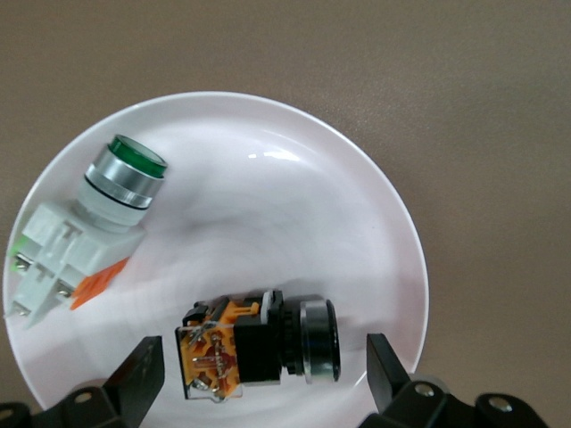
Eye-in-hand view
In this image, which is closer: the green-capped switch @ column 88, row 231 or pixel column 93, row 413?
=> Pixel column 93, row 413
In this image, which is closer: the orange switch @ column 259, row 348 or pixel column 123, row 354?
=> The orange switch @ column 259, row 348
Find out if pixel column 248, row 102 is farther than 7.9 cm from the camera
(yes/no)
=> Yes
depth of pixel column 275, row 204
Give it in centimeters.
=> 15.8 cm
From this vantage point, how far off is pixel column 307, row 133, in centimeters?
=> 14.7 cm
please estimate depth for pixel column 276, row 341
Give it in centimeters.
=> 14.2 cm
